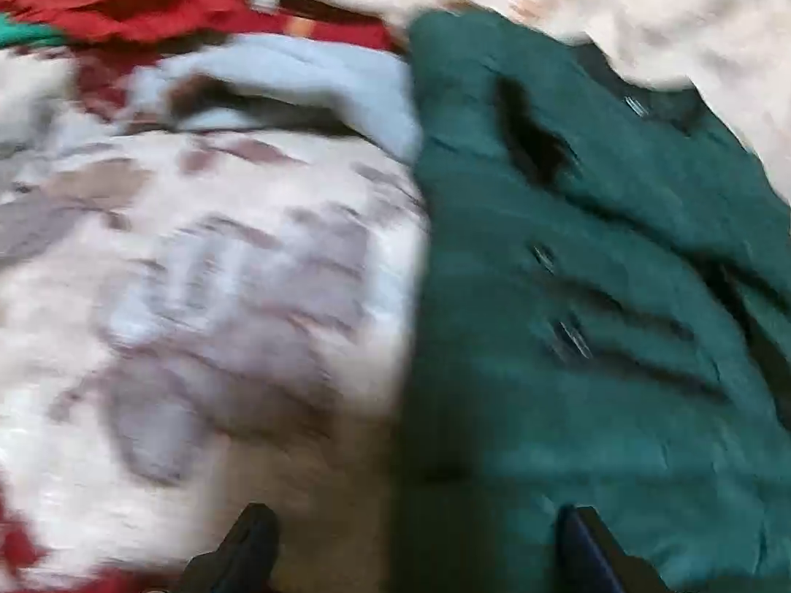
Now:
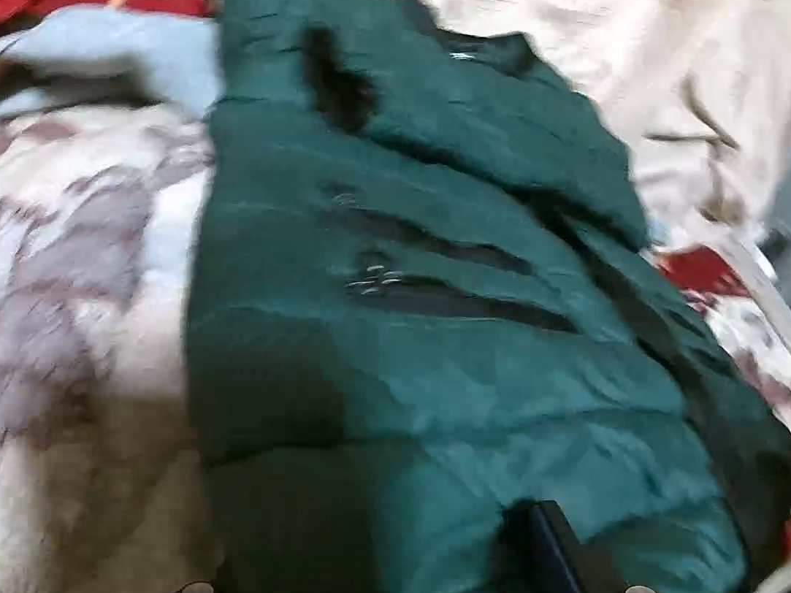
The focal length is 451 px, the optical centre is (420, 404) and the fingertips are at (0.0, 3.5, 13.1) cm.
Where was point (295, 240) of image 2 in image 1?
[510, 298]
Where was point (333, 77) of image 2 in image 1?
[523, 131]
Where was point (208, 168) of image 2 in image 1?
[418, 215]
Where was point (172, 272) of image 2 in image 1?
[394, 311]
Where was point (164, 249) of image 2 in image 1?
[386, 289]
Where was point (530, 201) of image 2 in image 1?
[700, 265]
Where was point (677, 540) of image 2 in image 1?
out of view
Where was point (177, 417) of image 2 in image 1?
[392, 436]
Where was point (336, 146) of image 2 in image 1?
[534, 205]
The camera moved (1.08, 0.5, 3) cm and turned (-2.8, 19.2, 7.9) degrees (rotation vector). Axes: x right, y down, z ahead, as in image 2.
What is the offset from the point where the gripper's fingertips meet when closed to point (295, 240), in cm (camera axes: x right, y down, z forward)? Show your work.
In image 1: (510, 298)
Lens distortion: too large to triangulate
Depth by eye ≈ 14.2 cm
Right of the camera ≈ -4.2 cm
Down from the camera ≈ -5.6 cm
Offset = (right, down, depth) - fingertips = (-4.2, -5.6, 14.2) - (0.0, 3.5, 13.1) = (-4.2, -9.1, 1.1) cm
Between the fingers? no
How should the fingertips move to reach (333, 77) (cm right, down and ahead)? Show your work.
In image 1: (523, 131)
Lens distortion: too large to triangulate
Depth by eye ≈ 21.2 cm
Right of the camera ≈ -5.1 cm
Down from the camera ≈ -19.3 cm
Offset = (right, down, depth) - fingertips = (-5.1, -19.3, 21.2) - (0.0, 3.5, 13.1) = (-5.1, -22.8, 8.1) cm
Between the fingers? no
